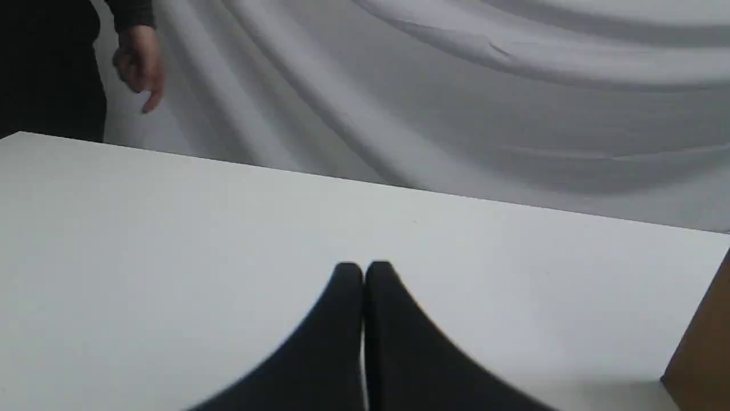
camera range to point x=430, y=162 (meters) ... 1.232
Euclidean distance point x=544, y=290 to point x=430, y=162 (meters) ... 0.726
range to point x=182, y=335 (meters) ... 0.410
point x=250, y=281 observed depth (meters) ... 0.484
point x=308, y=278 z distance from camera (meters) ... 0.500
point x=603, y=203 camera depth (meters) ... 1.287
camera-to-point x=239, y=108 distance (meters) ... 1.195
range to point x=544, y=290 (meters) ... 0.521
